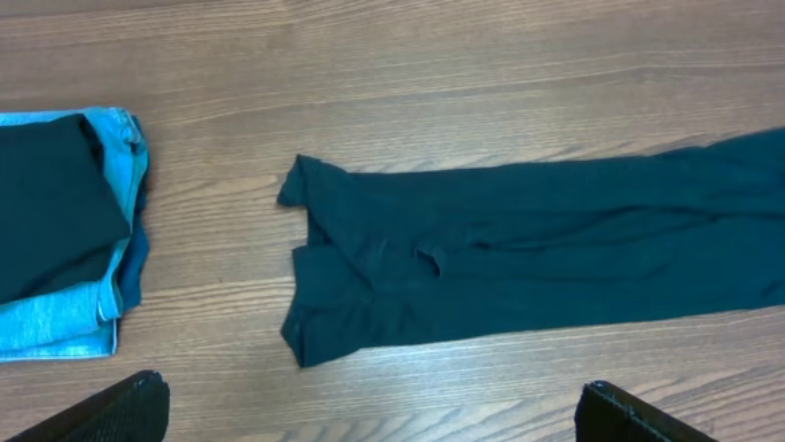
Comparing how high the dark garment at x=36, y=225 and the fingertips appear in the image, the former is higher.
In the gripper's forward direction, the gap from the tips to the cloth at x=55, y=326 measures 25.8 cm.
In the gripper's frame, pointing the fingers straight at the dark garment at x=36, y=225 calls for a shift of 30.1 cm left and 8.3 cm down.
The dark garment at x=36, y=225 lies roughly 41.7 cm from the fingertips.
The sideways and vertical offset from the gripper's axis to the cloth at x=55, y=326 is 30.3 cm left and 17.8 cm down.
